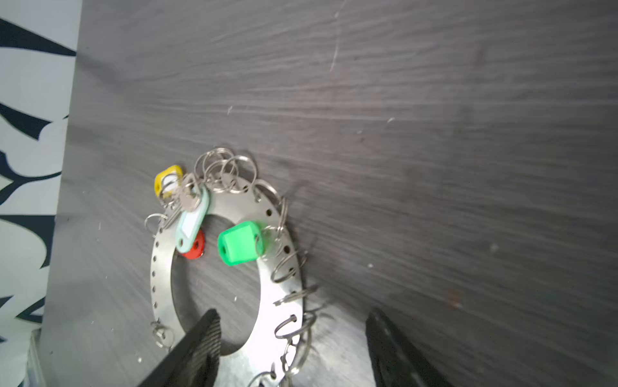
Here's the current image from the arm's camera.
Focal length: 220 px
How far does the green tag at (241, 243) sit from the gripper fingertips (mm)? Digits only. 56
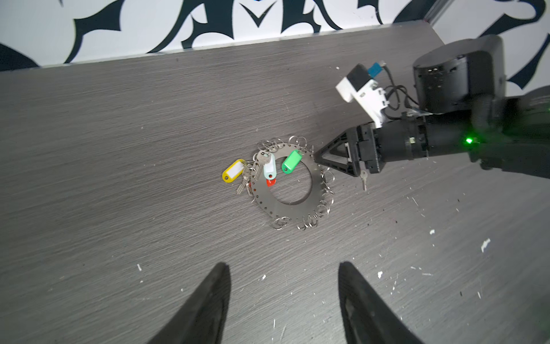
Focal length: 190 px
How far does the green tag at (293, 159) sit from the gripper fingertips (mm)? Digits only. 274
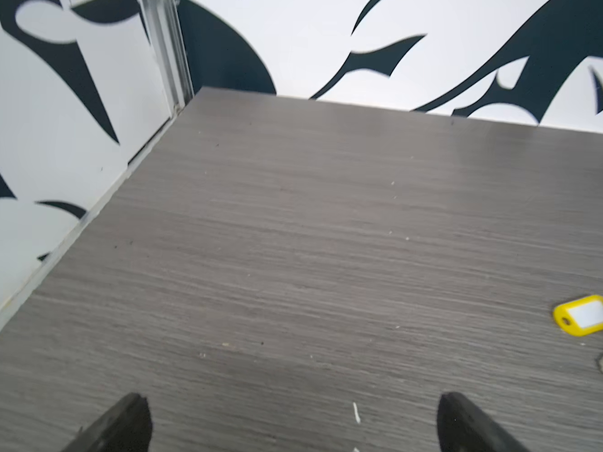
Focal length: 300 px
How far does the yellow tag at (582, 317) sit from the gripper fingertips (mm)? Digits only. 247
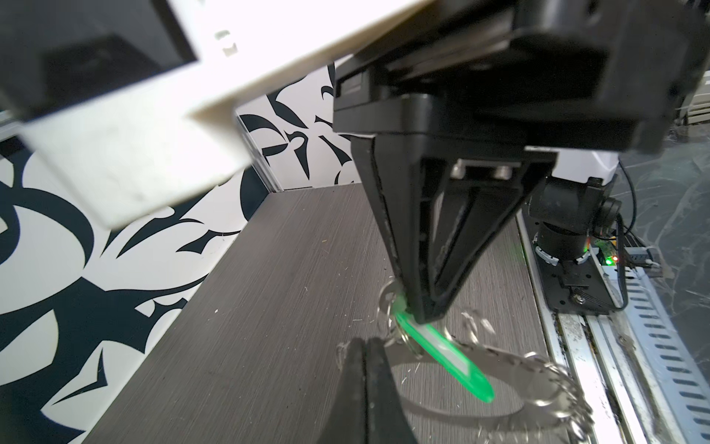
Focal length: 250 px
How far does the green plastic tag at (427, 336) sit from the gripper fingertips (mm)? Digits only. 35
